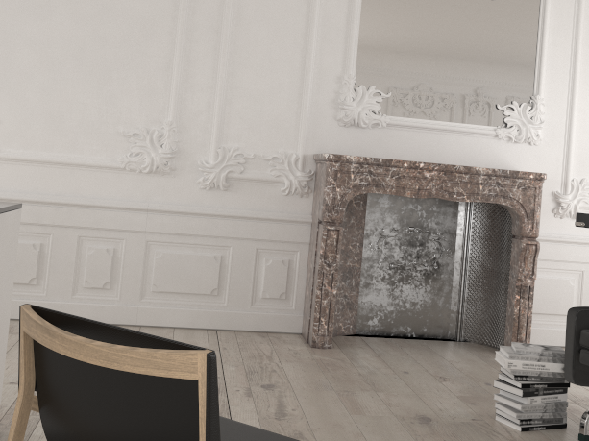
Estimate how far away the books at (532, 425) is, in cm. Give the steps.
Opposite edges: (496, 421), (566, 426)
Real size ≈ 33.5 cm
Size in the image = √((566 - 496)² + (426 - 421)²) = 70 px
Focal length ≈ 850 px
Depth = focal length · real size / size in the image = 850 · 33.5 / 70 = 406.8 cm
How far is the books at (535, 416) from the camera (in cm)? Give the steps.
Opposite edges: (496, 413), (566, 419)
Real size ≈ 33.7 cm
Size in the image = √((566 - 496)² + (419 - 413)²) = 70 px
Depth = focal length · real size / size in the image = 850 · 33.7 / 70 = 409.2 cm
